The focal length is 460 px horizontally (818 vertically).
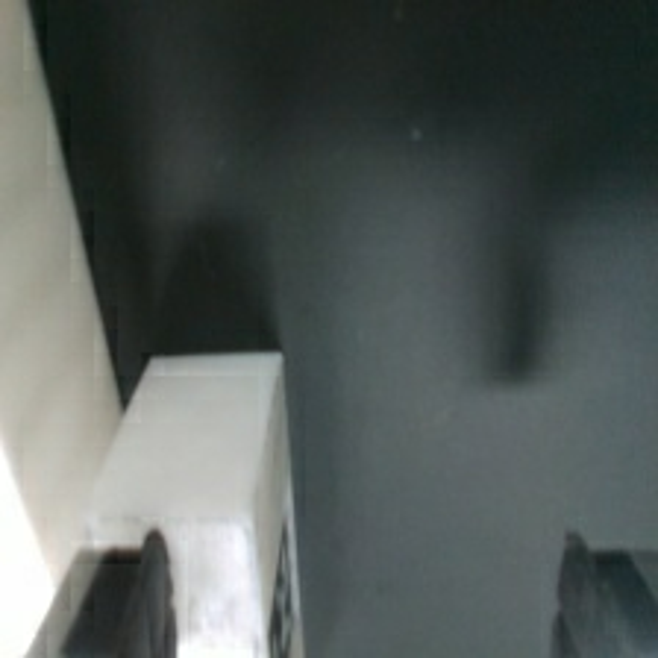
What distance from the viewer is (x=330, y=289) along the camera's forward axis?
0.097 metres

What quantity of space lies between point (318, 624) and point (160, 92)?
0.082m

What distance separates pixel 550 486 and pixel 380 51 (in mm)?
67

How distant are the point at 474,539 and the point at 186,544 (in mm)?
68

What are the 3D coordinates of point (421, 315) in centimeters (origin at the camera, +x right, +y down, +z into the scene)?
(1.8, -0.1, 9.7)

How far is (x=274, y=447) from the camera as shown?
0.319ft

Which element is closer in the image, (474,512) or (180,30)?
(180,30)

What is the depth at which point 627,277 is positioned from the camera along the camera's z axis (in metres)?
0.092

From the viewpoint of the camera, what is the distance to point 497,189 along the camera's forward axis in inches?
3.50

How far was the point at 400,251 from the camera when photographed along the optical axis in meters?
0.093

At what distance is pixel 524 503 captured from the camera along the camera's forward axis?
108 millimetres

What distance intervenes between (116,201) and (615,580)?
0.319ft

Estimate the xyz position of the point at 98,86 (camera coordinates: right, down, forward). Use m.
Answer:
(-0.045, -0.026, 0.089)

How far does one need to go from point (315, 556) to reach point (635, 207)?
0.081 metres

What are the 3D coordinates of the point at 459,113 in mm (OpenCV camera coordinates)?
(23, -22, 86)

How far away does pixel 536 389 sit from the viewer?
10.0 cm

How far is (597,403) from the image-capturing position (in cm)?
10.0

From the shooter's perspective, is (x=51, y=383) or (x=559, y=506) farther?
(x=559, y=506)

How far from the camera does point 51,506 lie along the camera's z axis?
8.5cm

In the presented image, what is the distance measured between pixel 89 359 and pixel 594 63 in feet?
0.340
